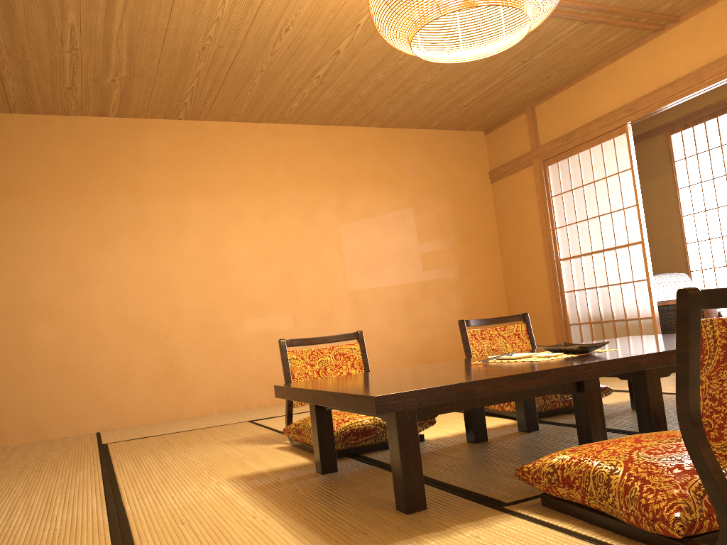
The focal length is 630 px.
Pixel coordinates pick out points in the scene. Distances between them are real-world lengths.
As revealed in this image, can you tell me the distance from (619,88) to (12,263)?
4865mm

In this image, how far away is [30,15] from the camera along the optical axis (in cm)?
353

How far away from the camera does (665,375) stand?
2.30 metres

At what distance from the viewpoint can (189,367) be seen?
5.15 meters

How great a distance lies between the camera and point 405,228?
6.11 metres

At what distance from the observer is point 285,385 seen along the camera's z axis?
2.49 m

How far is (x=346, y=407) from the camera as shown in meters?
1.87

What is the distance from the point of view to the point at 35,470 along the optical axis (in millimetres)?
3320

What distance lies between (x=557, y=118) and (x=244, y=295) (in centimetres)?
319

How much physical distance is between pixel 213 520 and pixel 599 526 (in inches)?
44.8

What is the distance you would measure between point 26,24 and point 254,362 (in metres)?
2.96

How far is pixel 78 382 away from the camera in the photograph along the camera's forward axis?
481 centimetres

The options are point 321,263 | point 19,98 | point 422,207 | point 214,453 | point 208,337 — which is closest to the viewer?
point 214,453

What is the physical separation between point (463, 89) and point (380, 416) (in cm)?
407

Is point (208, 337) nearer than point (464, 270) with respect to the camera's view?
Yes

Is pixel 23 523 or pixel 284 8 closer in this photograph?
pixel 23 523

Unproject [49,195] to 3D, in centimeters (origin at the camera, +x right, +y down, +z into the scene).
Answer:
(-243, -69, 487)

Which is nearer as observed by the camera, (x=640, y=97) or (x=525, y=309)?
(x=640, y=97)

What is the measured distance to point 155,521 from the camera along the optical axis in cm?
202

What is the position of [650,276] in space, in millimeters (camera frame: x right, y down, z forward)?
(2218, -67, 4862)

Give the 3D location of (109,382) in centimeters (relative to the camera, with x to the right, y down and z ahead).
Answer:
(-197, 76, 489)

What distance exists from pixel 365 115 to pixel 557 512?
15.2ft

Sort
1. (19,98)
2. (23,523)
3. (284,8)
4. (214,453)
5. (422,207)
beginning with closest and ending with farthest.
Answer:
(23,523)
(214,453)
(284,8)
(19,98)
(422,207)
